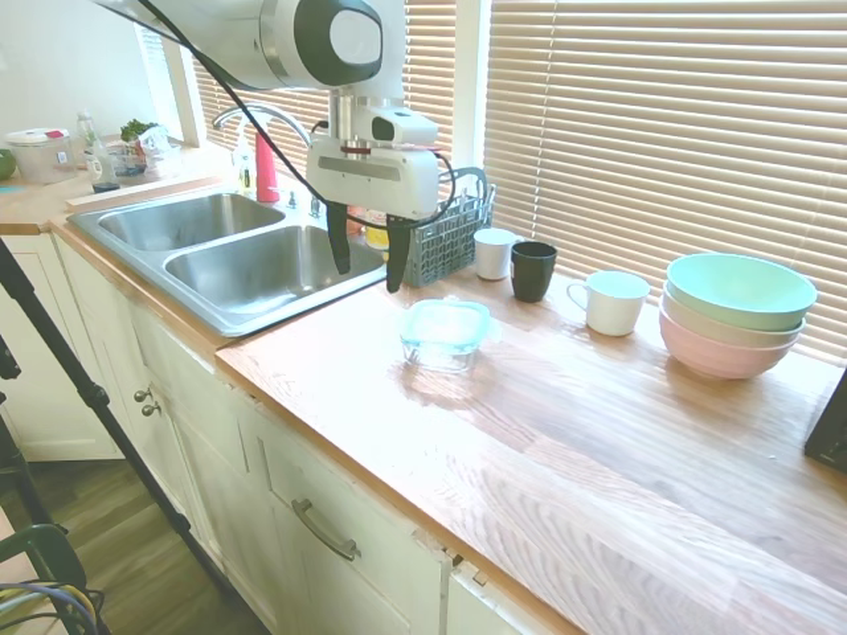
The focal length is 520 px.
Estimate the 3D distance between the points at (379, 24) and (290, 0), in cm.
9.0
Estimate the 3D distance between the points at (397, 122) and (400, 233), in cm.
12.6
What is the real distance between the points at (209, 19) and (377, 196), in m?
0.236
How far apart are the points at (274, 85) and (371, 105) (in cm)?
10.1
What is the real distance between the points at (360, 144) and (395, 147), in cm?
5.4
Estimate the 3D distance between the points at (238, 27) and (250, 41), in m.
0.020
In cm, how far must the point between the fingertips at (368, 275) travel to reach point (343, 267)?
4.1
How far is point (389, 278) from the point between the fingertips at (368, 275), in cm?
5.2
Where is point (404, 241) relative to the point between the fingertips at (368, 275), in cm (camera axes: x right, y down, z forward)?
4.9, -3.7, -5.2
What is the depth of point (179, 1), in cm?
46.6
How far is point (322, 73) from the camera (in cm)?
48.2
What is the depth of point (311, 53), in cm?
46.6
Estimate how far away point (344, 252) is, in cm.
68.7
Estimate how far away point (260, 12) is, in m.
0.475
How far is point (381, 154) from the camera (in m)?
0.567
